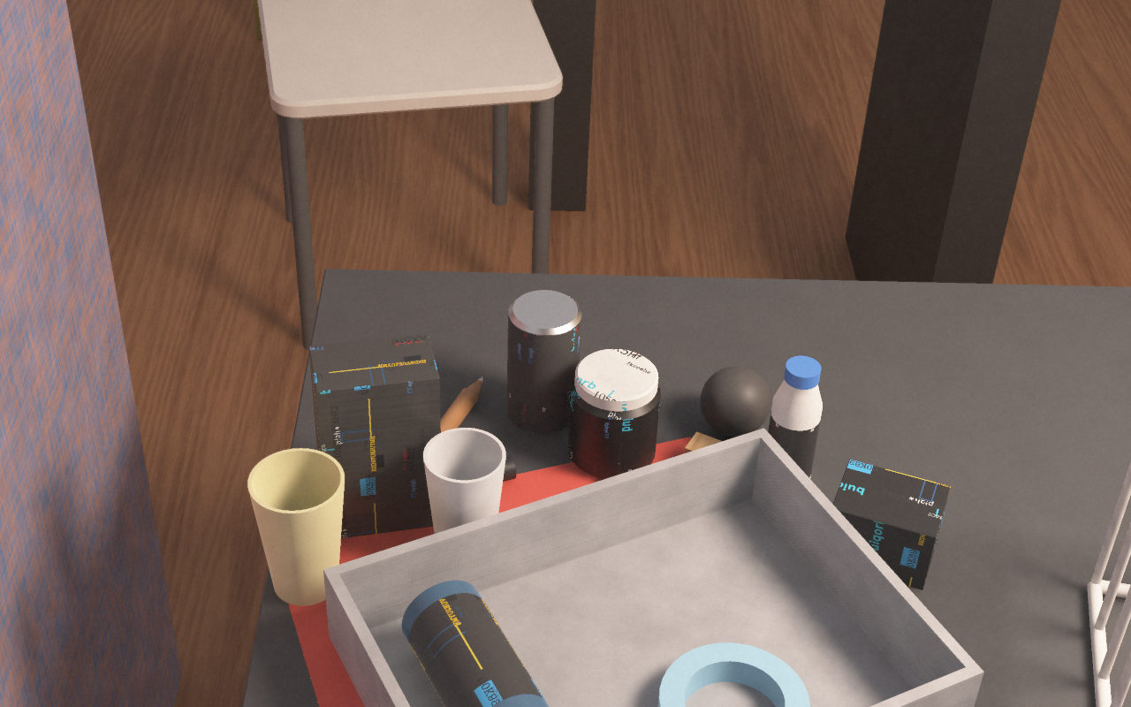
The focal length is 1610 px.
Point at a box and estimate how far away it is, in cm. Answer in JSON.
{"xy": [378, 427], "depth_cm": 129.7}
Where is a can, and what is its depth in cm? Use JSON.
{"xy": [542, 360], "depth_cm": 142.2}
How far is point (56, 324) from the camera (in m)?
1.489
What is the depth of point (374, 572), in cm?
124.6
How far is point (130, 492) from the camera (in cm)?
178.7
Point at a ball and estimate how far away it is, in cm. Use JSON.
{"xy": [735, 401], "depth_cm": 144.4}
